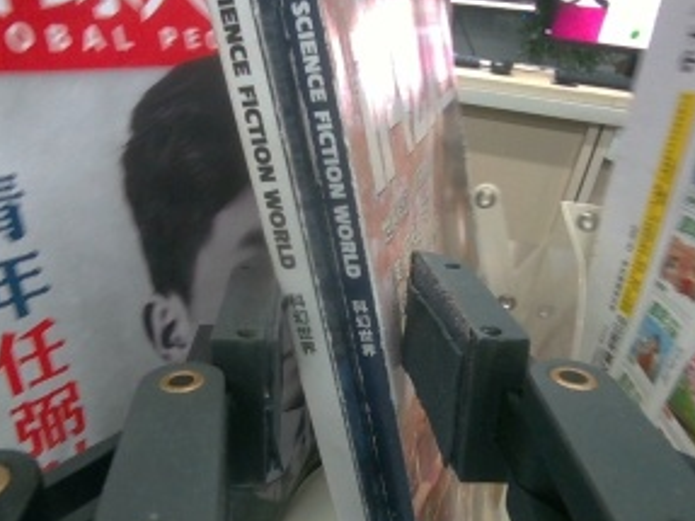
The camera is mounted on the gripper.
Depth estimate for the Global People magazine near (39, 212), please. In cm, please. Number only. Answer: 13
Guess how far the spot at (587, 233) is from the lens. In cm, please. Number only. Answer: 27
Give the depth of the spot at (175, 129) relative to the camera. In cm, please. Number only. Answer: 15
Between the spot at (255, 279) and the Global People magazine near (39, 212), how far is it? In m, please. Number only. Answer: 0.08
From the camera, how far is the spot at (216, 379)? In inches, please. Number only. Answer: 3
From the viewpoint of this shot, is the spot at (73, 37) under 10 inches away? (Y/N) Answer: Y
